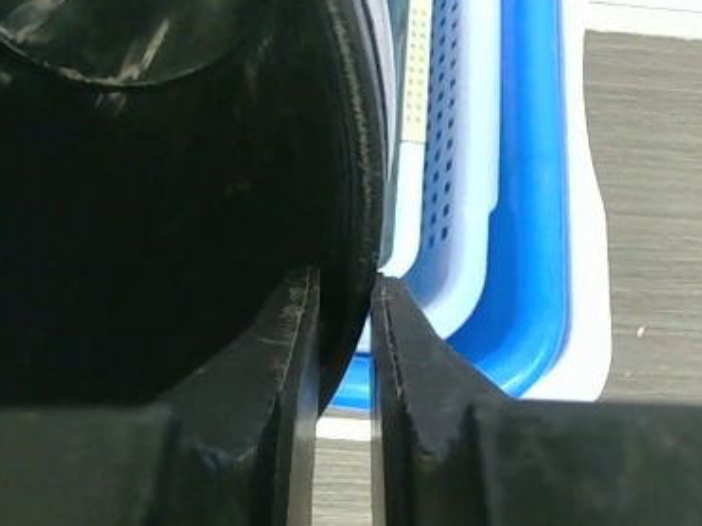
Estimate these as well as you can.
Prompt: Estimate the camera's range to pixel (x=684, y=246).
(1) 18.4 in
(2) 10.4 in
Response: (1) 18.4 in

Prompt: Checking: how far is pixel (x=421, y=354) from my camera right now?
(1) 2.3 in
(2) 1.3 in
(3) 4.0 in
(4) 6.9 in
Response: (3) 4.0 in

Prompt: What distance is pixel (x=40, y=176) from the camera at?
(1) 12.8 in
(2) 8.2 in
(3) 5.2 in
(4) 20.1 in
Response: (2) 8.2 in

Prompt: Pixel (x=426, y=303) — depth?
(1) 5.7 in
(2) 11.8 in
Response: (2) 11.8 in

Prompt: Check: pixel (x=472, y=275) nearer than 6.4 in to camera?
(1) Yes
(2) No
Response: (2) No

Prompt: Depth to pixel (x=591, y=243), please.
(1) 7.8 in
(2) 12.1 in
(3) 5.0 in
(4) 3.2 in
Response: (2) 12.1 in

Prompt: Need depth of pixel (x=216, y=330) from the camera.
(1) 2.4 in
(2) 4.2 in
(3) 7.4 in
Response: (3) 7.4 in

